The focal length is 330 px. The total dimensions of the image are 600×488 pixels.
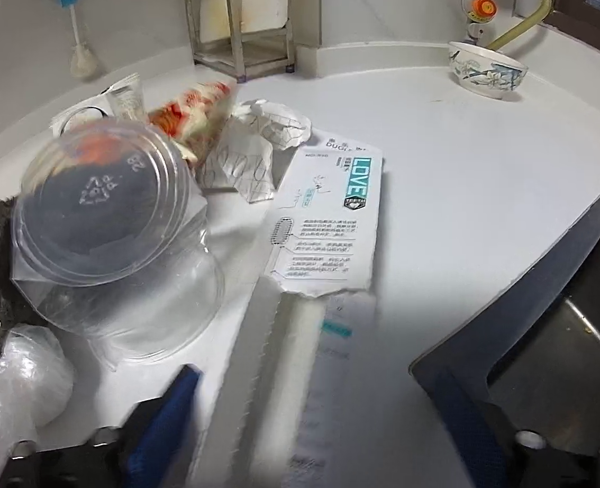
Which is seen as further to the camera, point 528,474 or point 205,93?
point 205,93

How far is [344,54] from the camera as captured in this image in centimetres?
36.9

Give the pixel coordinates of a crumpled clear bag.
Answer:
[2, 406]

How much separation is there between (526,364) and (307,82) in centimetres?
36.3

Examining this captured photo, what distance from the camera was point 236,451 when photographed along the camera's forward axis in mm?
96

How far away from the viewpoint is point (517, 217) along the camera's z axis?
7.06 inches

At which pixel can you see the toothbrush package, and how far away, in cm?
(309, 331), 13.1 cm

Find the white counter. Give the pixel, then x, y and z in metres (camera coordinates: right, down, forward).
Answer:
(474, 225), at (0.102, -0.014, 0.173)

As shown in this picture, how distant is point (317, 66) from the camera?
1.193 ft

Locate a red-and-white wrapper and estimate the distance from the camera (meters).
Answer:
[193, 109], 0.148 meters

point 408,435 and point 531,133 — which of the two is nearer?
point 408,435

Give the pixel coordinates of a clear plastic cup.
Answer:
(114, 246)

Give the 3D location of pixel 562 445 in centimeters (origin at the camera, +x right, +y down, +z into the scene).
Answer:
(10.9, 7.9, 8.1)

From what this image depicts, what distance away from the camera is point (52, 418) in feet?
0.325

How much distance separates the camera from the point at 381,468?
8.9 centimetres

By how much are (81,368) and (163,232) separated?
9.7cm

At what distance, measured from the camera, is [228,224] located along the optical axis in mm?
181

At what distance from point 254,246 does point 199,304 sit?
44 mm

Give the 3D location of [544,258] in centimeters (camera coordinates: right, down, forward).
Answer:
(14.5, 0.3, 15.4)

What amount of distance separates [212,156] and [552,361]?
0.669ft

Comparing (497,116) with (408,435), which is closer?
(408,435)

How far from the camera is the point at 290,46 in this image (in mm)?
372
